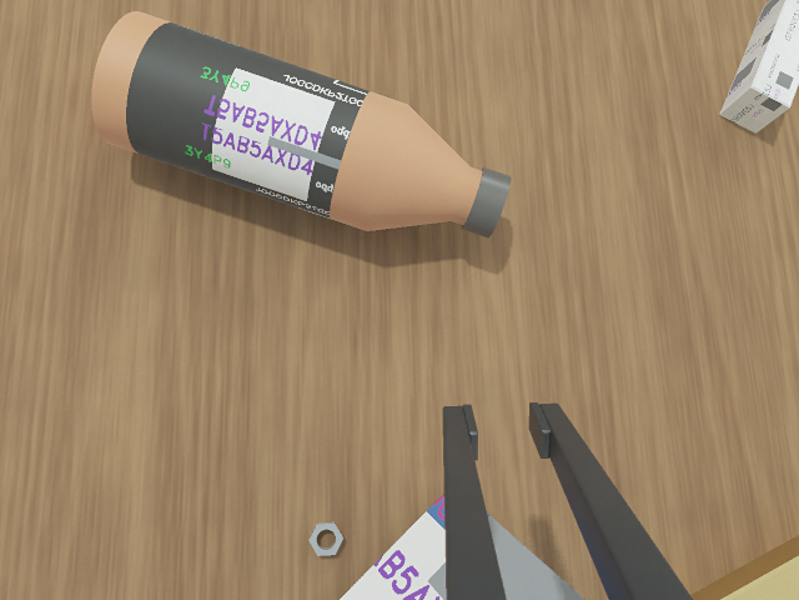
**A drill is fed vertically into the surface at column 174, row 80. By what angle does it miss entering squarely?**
approx. 14 degrees

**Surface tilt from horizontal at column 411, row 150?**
approx. 26 degrees

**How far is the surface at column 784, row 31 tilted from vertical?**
approx. 90 degrees

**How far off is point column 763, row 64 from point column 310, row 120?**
approx. 242 millimeters

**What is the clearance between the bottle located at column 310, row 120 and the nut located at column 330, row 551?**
approx. 130 millimeters

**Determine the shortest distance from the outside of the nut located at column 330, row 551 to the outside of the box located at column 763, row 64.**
approx. 297 millimeters

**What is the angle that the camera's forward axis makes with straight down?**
approx. 15 degrees

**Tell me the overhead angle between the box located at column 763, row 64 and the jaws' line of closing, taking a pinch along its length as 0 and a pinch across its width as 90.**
approx. 62 degrees

